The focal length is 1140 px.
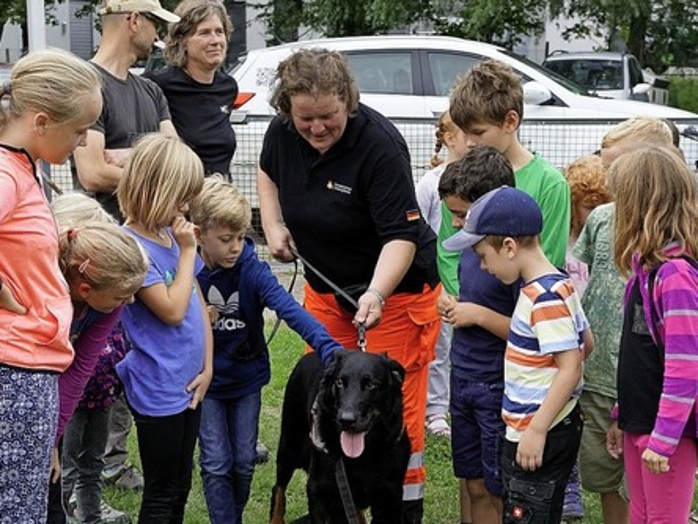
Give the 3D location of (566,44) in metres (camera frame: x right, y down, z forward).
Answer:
(6.45, -6.43, 33.45)

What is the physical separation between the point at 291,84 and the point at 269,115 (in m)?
5.94

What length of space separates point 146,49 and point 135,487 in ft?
6.40

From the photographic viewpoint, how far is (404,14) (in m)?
24.1

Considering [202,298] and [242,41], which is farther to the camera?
[242,41]

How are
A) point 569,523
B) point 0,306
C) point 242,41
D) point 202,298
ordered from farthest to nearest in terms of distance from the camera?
point 242,41 > point 569,523 > point 202,298 > point 0,306

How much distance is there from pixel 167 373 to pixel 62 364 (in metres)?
0.53

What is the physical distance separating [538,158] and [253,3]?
27.6 m

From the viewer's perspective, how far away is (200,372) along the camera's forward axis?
3937mm

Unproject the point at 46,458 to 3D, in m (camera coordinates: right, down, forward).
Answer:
(-0.89, 0.58, 3.40)

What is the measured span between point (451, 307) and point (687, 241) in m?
0.86

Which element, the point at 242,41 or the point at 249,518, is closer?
the point at 249,518

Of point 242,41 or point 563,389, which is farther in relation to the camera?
point 242,41

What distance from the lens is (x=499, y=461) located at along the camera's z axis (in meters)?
3.95

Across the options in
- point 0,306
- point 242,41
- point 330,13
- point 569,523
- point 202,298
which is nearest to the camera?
point 0,306

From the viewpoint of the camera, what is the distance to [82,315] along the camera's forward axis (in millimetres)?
3650

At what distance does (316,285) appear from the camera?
4560 millimetres

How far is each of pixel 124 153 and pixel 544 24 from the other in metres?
22.9

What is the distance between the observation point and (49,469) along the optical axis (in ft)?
11.4

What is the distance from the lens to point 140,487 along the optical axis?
205 inches

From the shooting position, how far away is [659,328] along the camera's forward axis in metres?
3.55

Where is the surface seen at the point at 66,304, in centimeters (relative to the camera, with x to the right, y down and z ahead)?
(-81, 12, 331)

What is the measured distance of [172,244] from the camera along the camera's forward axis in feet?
12.8
